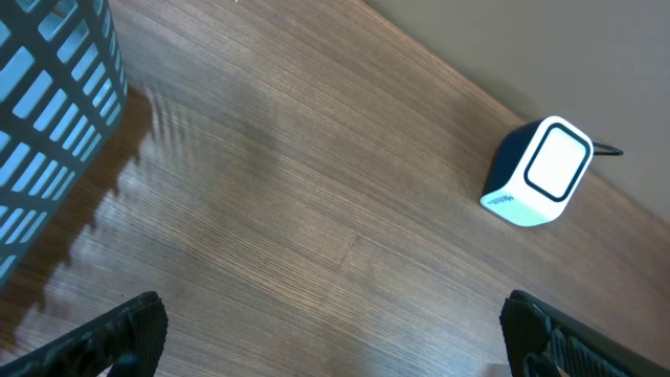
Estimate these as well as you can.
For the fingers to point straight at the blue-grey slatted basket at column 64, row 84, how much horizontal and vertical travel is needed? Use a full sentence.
Lining up the fingers on the blue-grey slatted basket at column 64, row 84 means moving them 16.4 centimeters left and 4.0 centimeters up.
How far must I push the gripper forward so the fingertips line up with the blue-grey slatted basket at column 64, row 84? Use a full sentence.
The gripper's remaining advance to be level with the blue-grey slatted basket at column 64, row 84 is 13.9 centimeters.
